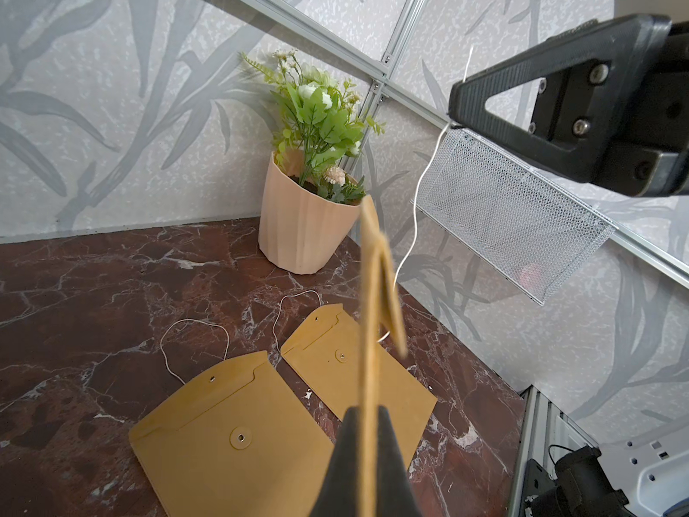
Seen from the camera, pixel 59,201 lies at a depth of 47.0 centimetres.
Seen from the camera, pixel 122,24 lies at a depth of 40.1 centimetres.
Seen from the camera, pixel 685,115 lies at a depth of 10.7 centimetres.
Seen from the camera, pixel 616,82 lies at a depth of 12.0 centimetres.
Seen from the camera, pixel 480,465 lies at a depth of 45.3 centimetres.
